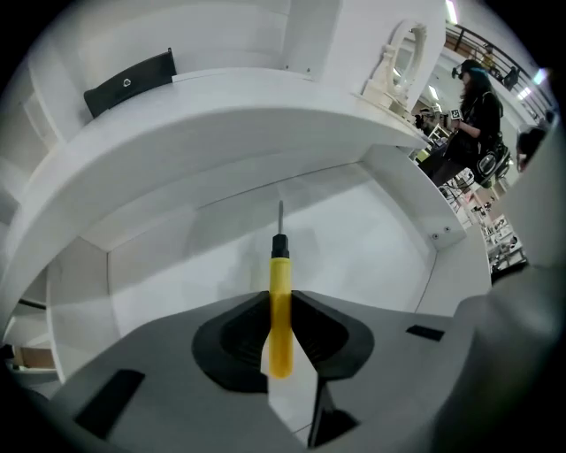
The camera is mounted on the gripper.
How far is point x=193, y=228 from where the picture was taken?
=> roughly 5.2 inches
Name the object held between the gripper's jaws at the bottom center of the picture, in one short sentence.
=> It is a screwdriver with a yellow and black handle.
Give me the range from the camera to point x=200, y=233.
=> roughly 5.2 inches
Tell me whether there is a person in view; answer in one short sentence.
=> Yes, there is a person in view.
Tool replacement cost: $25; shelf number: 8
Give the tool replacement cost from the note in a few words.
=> 25 dollars
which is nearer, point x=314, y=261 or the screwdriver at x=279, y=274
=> the screwdriver at x=279, y=274
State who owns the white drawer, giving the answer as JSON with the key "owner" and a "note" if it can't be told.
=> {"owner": null, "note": "The photo can't show who owns the drawer."}
